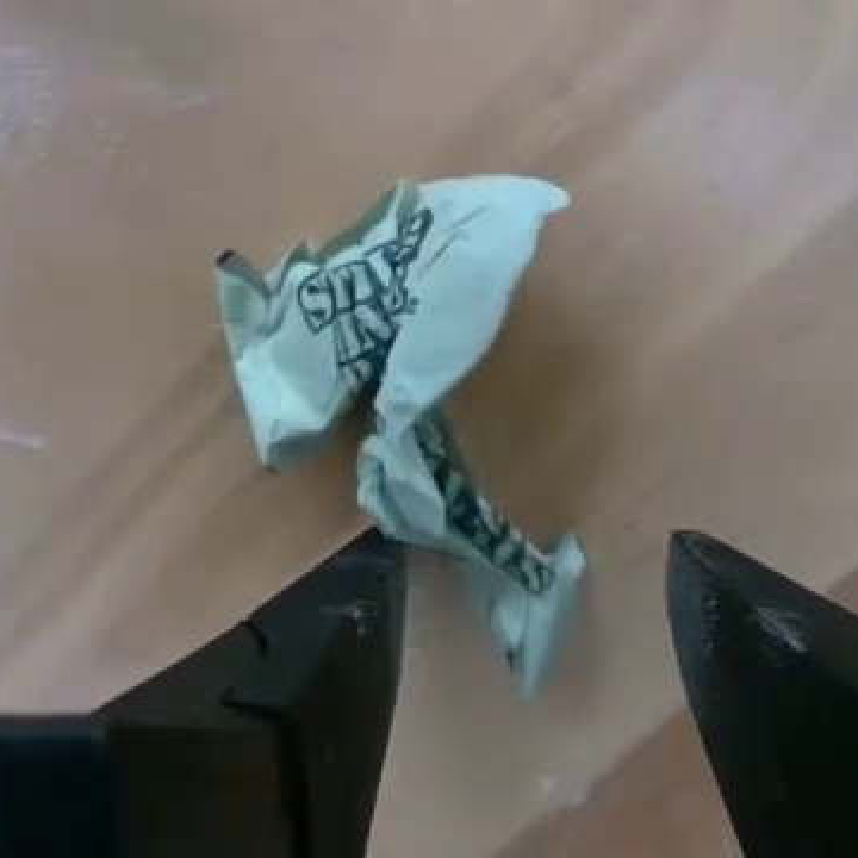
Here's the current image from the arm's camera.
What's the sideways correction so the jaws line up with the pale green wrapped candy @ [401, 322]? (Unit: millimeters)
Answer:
Left: 19 mm.
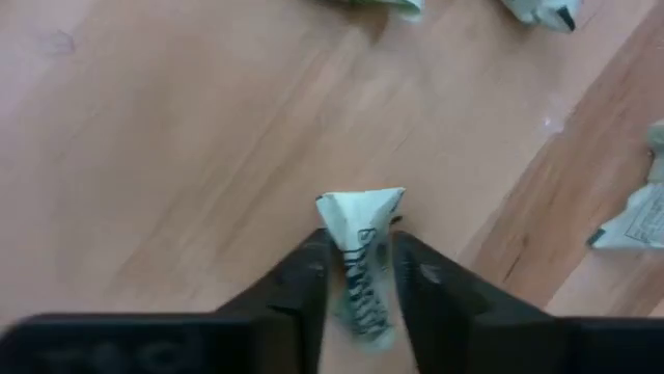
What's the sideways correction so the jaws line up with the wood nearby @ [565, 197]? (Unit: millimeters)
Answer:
Right: 73 mm.
